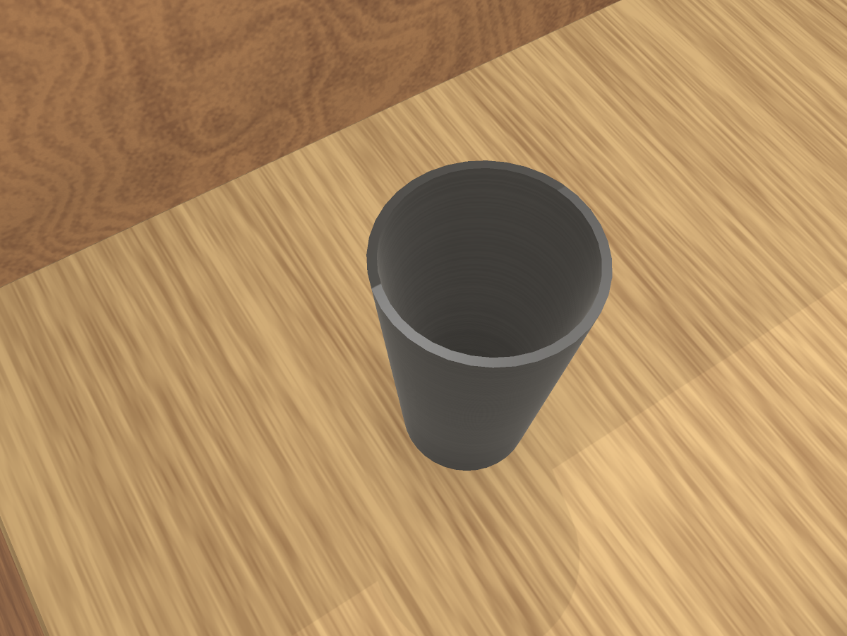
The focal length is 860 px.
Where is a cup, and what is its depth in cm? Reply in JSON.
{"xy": [483, 297], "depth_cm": 32.1}
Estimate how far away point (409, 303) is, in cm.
30.3
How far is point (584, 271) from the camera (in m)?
0.266
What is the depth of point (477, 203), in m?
0.279
